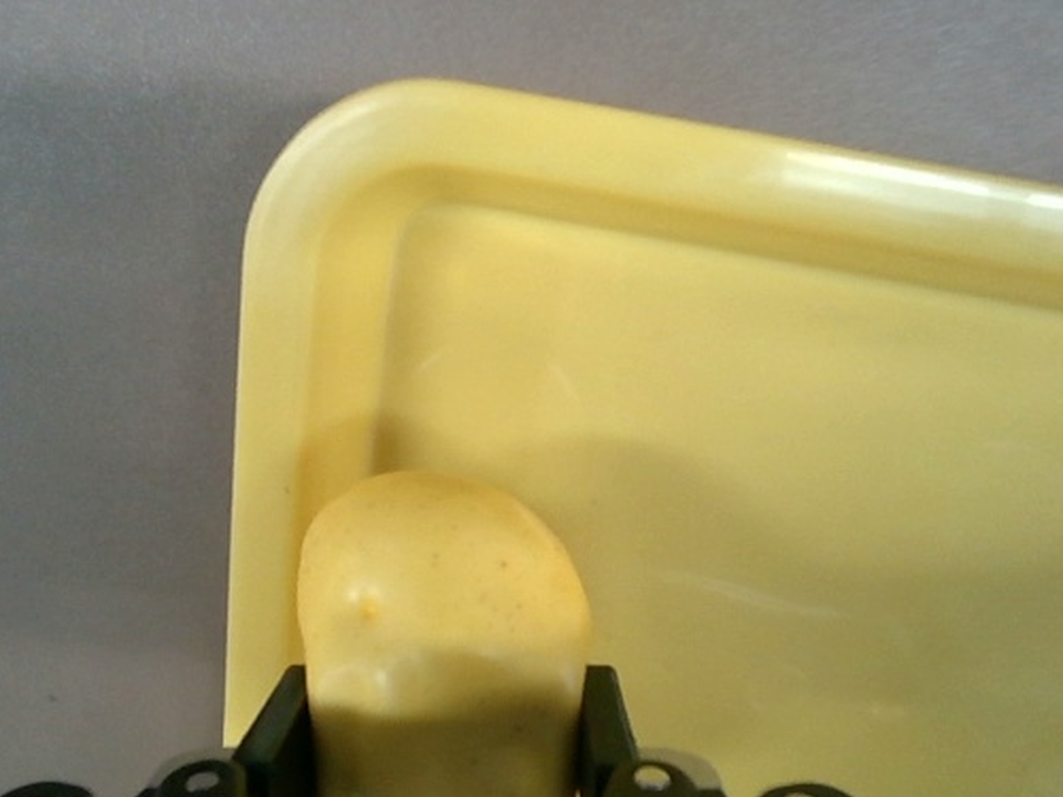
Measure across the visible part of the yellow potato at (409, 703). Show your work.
Real size ≈ 4.7 cm
Edges: (309, 703), (579, 703)
Size in pixels = 579 - 309 = 270 px
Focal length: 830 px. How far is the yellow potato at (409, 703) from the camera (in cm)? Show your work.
Distance = focal length * real size / size in pixels = 830 * 4.7 / 270 = 14.4 cm
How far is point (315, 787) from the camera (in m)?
0.149
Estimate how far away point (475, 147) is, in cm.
16.2
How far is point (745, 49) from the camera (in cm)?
16.3
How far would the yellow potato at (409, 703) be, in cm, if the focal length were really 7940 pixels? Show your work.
Distance = focal length * real size / size in pixels = 7940 * 4.7 / 270 = 138.2 cm
